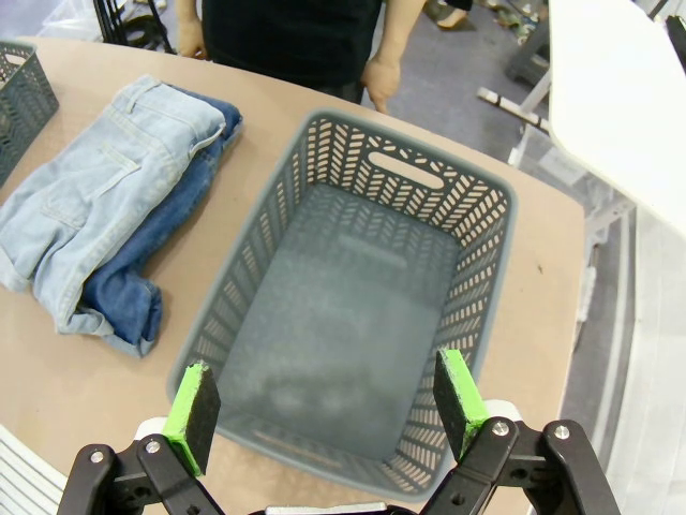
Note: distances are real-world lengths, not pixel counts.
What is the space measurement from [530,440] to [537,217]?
48.1 centimetres

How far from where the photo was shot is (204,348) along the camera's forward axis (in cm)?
30.6

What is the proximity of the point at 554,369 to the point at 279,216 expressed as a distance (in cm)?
37.8

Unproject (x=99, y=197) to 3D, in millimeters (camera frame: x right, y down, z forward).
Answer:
(-245, -70, 336)

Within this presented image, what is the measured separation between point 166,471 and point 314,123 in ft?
1.13

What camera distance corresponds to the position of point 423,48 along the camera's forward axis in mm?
1803

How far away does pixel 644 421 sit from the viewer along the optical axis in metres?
1.07

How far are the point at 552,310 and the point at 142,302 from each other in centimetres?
48.0

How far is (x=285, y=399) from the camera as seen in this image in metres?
0.38

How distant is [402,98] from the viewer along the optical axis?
165.1cm

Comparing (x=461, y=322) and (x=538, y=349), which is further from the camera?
(x=538, y=349)

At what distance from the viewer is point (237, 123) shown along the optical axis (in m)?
0.46

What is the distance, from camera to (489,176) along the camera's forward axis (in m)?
0.36

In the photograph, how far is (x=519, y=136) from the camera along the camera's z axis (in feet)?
5.49

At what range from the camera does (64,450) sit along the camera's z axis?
1.082ft

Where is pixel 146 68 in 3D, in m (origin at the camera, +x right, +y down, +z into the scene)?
(-0.315, -0.320, 0.514)

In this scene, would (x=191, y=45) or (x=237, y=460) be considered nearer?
(x=237, y=460)

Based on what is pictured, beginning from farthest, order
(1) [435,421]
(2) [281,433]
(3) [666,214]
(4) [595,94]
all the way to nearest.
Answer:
(4) [595,94]
(3) [666,214]
(2) [281,433]
(1) [435,421]

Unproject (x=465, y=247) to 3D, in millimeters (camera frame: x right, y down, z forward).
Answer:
(144, -24, 443)

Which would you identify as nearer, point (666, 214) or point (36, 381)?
point (36, 381)

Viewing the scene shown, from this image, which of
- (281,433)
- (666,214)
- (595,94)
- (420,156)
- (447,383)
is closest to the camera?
(447,383)

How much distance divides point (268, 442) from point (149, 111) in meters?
0.38

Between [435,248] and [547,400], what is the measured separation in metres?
0.24
